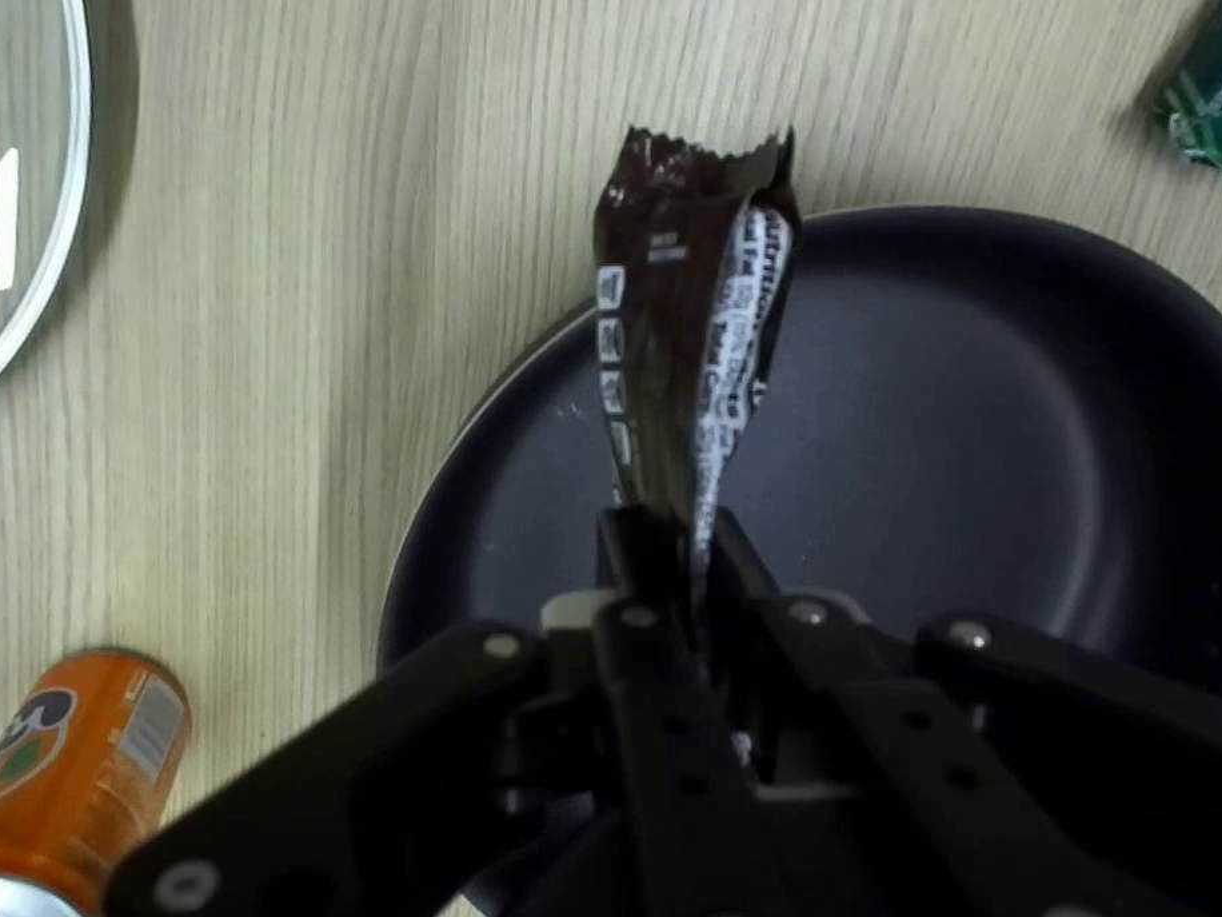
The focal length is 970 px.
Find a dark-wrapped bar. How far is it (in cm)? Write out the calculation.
Location: (667, 334)
Edge pixels: (684, 567), (699, 147)
Span in pixels = sqrt((699 - 684)^2 + (567 - 147)^2) = 420 px
True span: about 6.4 cm
Depth = focal length * true span / span in pixels = 970 * 6.4 / 420 = 14.8 cm
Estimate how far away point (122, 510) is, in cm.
32.1
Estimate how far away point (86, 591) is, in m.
0.33
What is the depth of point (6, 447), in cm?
31.1
